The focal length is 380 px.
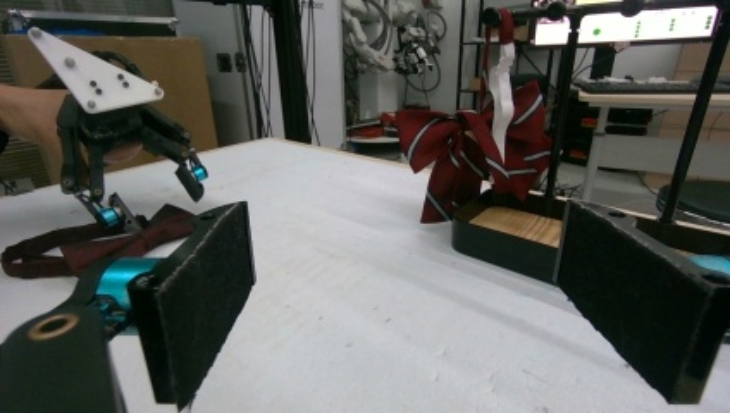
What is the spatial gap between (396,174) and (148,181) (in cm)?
35.0

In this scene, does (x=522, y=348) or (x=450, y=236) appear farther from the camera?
(x=450, y=236)

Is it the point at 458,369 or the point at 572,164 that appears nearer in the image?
the point at 458,369

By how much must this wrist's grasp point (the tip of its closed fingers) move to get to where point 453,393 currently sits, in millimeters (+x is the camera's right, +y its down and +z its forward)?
(36, 90, 78)

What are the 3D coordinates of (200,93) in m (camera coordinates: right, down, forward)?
(-0.829, -0.562, 1.873)

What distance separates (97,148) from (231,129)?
2098 mm

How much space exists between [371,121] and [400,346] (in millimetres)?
2930

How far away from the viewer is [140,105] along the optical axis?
345 millimetres

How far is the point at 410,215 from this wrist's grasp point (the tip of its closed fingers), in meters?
0.28

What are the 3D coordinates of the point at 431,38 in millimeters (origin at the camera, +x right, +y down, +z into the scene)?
(545, -1384, 3095)

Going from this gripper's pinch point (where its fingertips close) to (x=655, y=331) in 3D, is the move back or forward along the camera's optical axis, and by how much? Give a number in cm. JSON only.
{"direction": "back", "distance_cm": 4.4}

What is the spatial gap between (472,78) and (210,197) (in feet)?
10.12

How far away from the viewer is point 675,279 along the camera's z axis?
0.06m

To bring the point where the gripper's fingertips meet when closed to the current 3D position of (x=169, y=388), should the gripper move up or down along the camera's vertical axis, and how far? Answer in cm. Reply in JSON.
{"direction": "down", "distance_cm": 2.4}

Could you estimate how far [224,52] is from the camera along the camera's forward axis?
2.13 metres

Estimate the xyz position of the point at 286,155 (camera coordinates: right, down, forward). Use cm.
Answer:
(-13.2, -8.3, 62.8)

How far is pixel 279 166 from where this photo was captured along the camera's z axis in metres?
0.58

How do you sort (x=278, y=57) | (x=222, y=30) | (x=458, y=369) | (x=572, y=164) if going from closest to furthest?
(x=458, y=369), (x=278, y=57), (x=222, y=30), (x=572, y=164)

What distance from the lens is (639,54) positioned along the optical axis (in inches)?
88.08

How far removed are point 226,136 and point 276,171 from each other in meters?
1.98

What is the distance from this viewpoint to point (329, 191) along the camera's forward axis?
46.7 centimetres

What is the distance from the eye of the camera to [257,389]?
19.7 cm

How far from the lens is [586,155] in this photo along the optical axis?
95.59 inches

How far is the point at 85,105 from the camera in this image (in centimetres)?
29.3

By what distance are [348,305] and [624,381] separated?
0.532ft

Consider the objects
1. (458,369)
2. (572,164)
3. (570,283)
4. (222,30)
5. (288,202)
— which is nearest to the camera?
(570,283)

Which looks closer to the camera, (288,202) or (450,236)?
(450,236)
